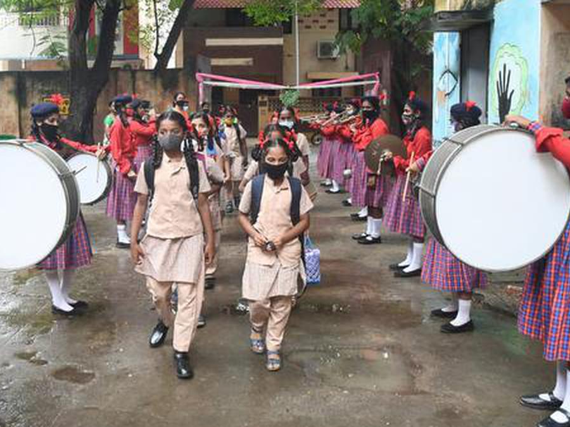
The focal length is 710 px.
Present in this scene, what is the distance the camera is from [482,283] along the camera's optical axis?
5.12m

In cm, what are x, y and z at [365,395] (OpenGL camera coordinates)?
(46, -103, -405)

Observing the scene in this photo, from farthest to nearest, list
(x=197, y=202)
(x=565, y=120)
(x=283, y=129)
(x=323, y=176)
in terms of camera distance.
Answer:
1. (x=323, y=176)
2. (x=565, y=120)
3. (x=283, y=129)
4. (x=197, y=202)

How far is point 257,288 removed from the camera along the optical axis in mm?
4290

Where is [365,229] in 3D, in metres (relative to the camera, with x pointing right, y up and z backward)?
(1.05, -0.21, -9.40)

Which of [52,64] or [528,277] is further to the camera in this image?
[52,64]

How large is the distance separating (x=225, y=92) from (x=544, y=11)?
901 inches

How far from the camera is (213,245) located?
4.57 metres

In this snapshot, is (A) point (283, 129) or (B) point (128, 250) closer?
(A) point (283, 129)

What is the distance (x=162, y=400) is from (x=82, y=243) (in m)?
1.95

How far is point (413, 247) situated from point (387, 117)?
1209 cm

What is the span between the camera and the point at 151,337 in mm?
4975

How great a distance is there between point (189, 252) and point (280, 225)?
585mm

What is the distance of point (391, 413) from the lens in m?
3.82

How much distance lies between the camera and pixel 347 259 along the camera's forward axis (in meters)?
7.62

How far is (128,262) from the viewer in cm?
735

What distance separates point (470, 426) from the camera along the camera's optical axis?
12.1 ft

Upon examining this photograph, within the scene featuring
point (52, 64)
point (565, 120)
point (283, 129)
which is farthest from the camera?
point (52, 64)

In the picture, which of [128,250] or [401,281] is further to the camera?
[128,250]

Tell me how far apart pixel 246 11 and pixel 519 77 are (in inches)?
562

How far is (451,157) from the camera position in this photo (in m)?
3.54

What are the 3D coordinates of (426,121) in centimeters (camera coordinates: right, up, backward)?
(130, 85, -662)

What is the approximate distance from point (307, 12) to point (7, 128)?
8.99m
